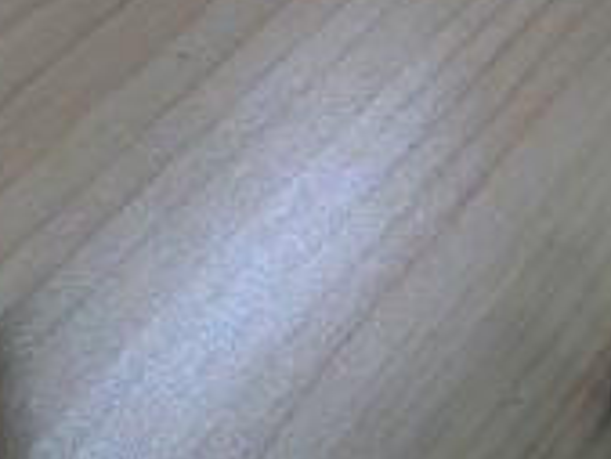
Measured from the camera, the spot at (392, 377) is 4.0 inches away.
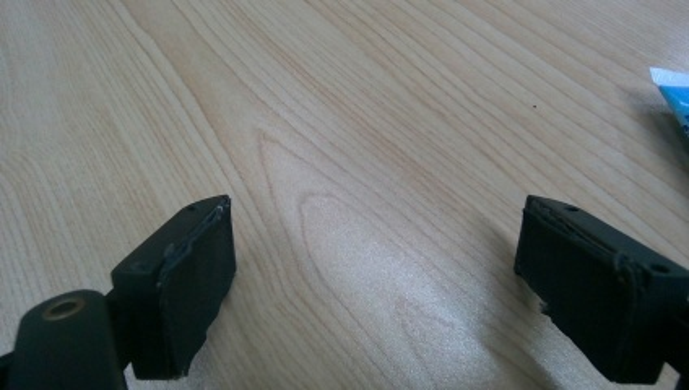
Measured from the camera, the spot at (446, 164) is 4.7 inches away.
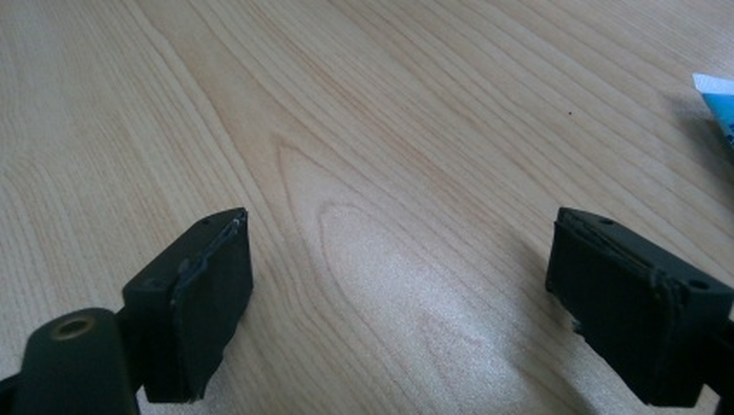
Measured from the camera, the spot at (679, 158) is 4.8 inches away.
